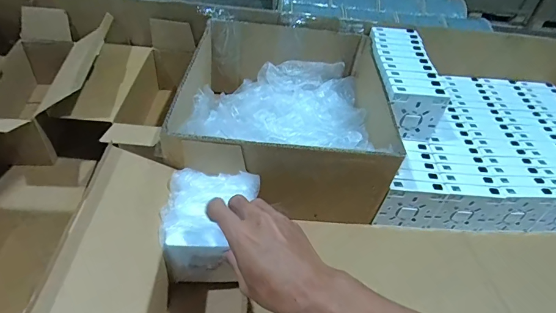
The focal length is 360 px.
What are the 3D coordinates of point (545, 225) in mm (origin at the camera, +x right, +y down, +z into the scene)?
(432, 112, 575)

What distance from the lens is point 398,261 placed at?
658 millimetres

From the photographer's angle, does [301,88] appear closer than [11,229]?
No

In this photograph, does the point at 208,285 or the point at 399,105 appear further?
the point at 399,105

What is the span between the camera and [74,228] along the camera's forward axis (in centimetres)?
34.0

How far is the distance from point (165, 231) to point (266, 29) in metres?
0.422

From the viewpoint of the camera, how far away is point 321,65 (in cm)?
69.6

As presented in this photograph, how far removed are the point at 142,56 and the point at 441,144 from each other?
535mm

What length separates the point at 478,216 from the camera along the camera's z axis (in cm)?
54.4

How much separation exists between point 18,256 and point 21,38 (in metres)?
0.389

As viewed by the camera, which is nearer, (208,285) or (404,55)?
(208,285)

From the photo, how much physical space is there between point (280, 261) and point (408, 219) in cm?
30.4

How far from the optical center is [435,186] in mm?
513

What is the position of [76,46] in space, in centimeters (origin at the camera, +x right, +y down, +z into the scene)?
(-34.1, -18.7, 60.4)

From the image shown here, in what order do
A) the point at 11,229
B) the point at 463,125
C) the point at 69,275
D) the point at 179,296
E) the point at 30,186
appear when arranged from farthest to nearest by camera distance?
1. the point at 463,125
2. the point at 30,186
3. the point at 11,229
4. the point at 179,296
5. the point at 69,275

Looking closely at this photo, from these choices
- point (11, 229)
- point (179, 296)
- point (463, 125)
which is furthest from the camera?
point (463, 125)

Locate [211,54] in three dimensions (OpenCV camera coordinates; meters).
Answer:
(-0.126, -0.192, 0.672)

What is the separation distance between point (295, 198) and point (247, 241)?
0.647 feet

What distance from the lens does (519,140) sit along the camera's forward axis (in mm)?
609

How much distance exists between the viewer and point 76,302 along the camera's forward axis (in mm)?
306

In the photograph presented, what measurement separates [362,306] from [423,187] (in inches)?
10.47

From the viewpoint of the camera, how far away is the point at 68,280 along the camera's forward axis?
0.312 meters

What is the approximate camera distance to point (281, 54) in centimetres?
68.7
